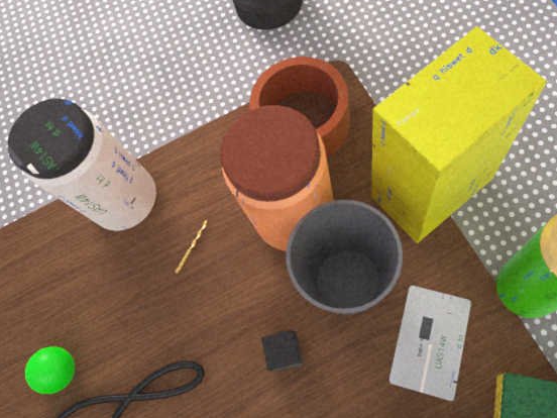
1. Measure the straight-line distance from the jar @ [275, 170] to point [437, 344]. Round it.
21cm
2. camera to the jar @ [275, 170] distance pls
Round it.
37cm
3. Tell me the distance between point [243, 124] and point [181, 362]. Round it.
22cm
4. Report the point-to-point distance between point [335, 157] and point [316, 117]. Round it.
5cm
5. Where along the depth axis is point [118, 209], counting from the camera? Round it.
48cm
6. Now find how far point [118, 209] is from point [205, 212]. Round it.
8cm
